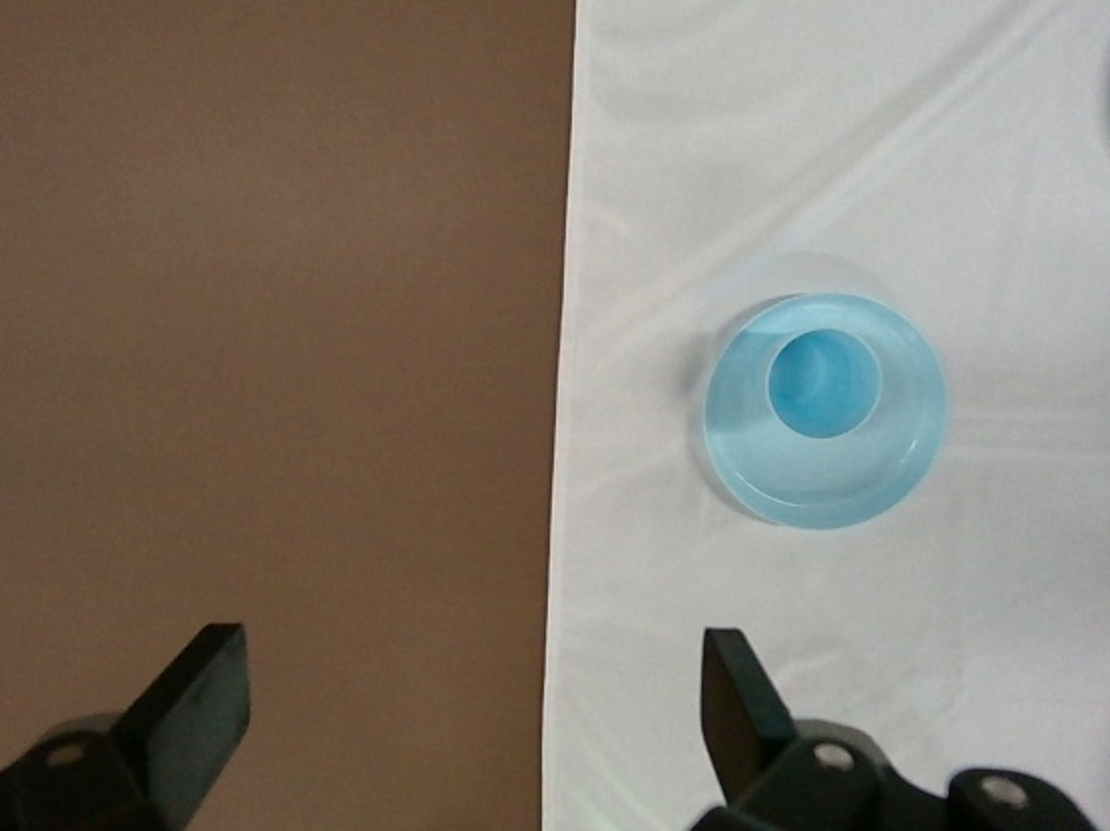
Could you tell me the width of the blue plate at [828, 409]?
A. 1457 mm
B. 188 mm
C. 371 mm
D. 736 mm
B
Depth of the blue plate at [828, 409] from the viewer?
A. 376 mm
B. 577 mm
B
